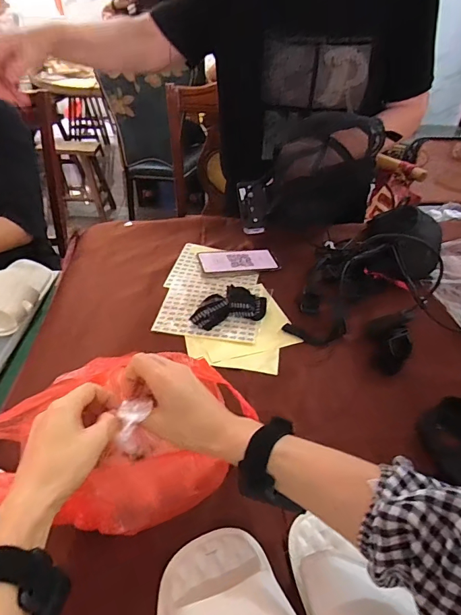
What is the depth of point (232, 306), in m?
0.678
